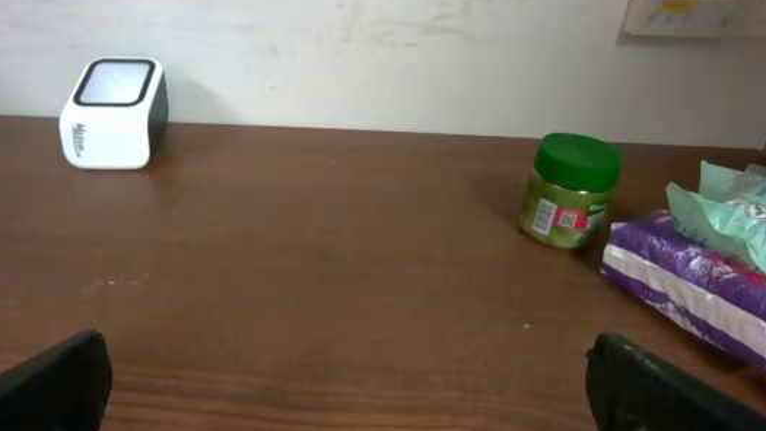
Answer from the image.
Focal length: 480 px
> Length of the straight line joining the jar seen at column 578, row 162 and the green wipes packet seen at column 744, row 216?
around 0.110 metres
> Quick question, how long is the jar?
around 0.099 metres
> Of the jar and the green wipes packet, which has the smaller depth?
the green wipes packet
